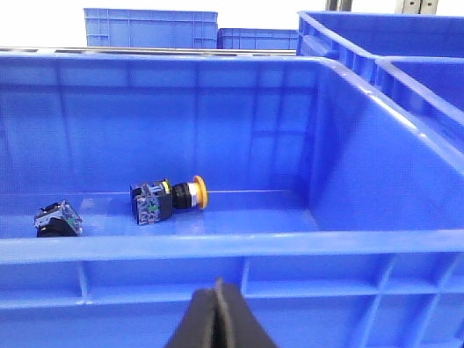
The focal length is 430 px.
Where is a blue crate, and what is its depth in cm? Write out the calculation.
Location: (110, 26)
Edge pixels: (86, 27), (217, 30)
Span in pixels = sqrt((217 - 86)^2 + (30 - 27)^2) = 131 px
Actual span ≈ 35.0 cm
Depth = focal length * actual span / span in pixels = 430 * 35.0 / 131 = 114.9 cm
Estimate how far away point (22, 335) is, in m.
0.196
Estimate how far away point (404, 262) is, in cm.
19.3
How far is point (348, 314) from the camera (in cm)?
20.9
